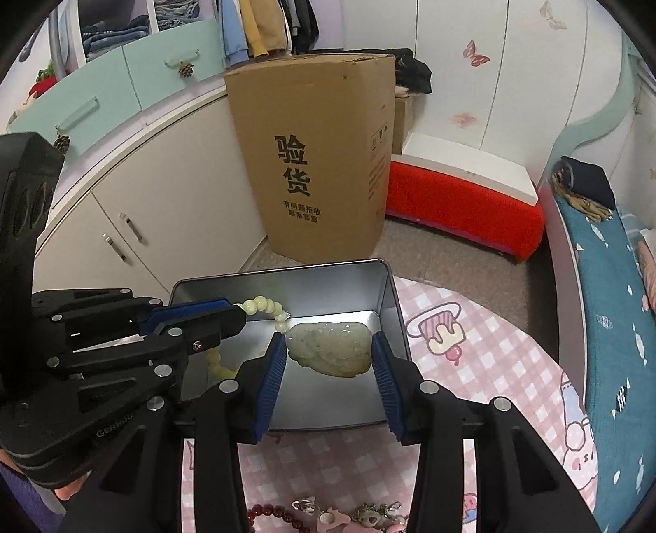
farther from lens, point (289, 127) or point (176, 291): Point (289, 127)
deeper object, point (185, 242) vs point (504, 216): Point (504, 216)
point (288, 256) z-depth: 46.3in
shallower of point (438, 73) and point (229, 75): Point (229, 75)
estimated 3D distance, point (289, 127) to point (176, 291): 25.3in
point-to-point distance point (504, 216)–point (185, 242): 48.5in
